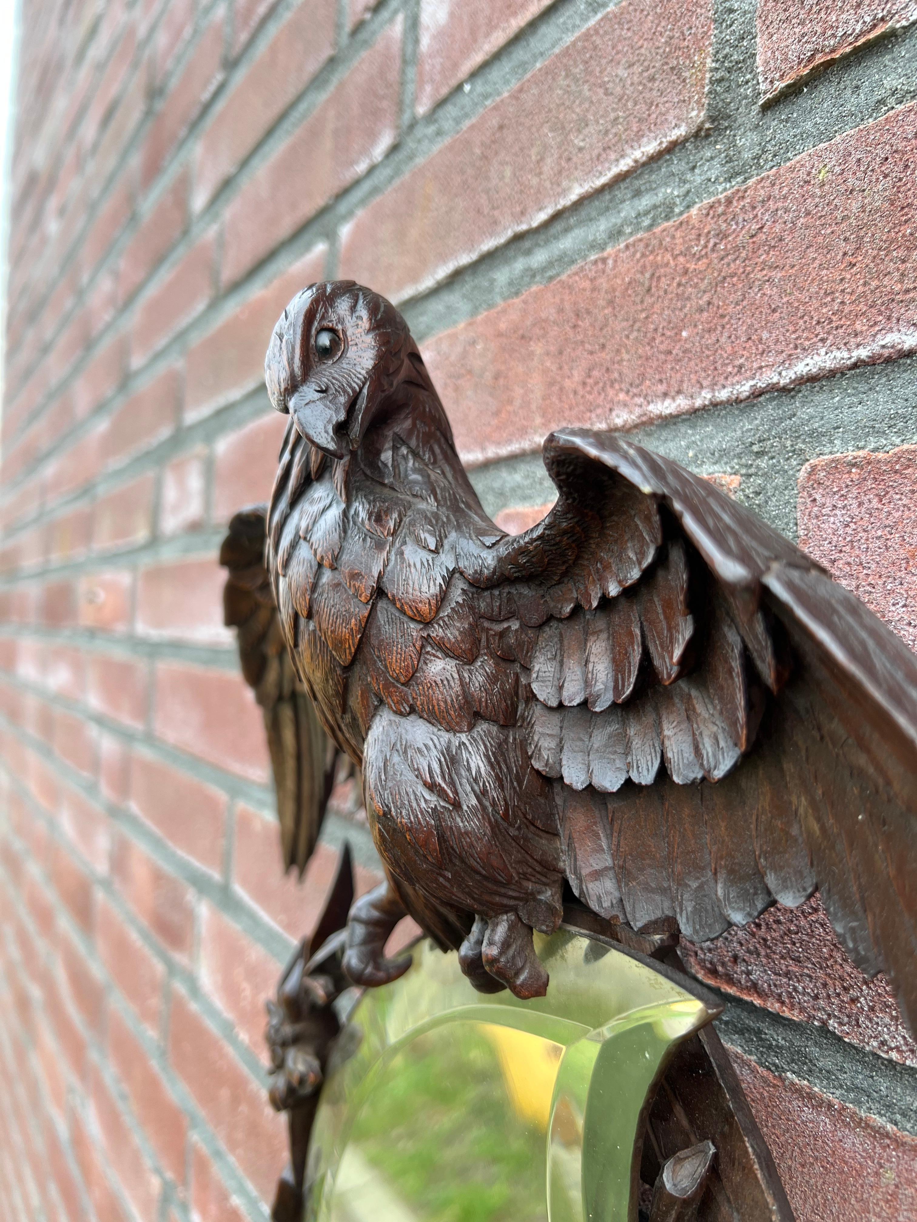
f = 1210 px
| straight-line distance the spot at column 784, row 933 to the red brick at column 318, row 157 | 38.4 cm. |
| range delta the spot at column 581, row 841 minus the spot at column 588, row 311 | -9.2 cm. |
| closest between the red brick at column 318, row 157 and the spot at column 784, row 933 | The spot at column 784, row 933. |
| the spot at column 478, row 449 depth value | 41.7 cm. |
